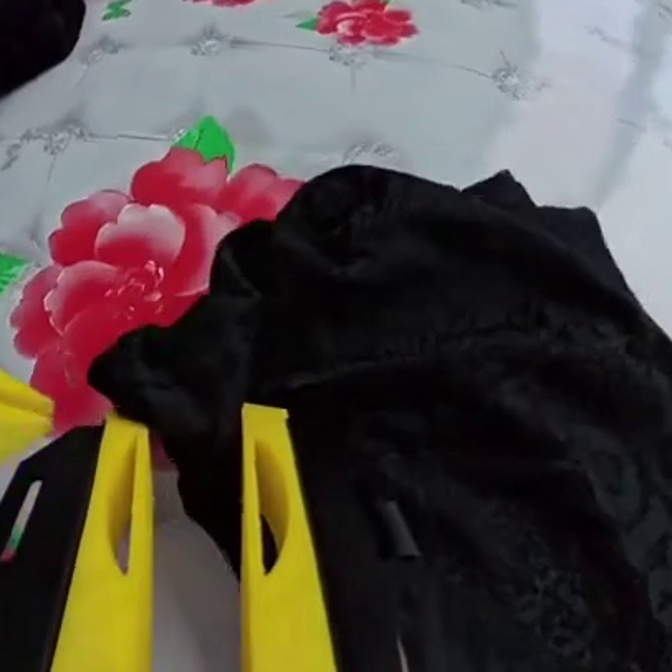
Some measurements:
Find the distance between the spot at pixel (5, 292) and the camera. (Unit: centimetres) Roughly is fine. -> 22
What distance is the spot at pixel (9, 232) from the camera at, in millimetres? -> 243
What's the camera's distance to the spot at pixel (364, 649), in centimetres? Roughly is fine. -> 6
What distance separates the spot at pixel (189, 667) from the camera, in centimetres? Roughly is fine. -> 14
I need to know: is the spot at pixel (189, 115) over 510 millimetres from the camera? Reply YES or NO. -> NO
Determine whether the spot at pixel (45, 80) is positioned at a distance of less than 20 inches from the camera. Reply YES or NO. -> YES
